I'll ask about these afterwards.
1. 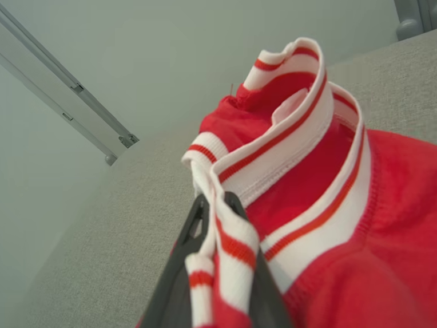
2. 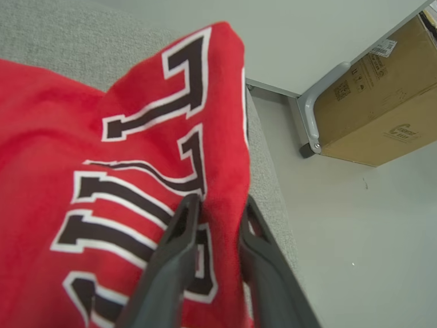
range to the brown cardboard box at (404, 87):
73 centimeters
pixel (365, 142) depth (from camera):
90 centimeters
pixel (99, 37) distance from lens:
20 centimeters
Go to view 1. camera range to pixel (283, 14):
57 centimeters
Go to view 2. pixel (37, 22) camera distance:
17 centimeters
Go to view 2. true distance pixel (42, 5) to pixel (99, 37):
4 centimeters
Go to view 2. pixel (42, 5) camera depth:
18 centimeters
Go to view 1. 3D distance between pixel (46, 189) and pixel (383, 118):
90 centimeters
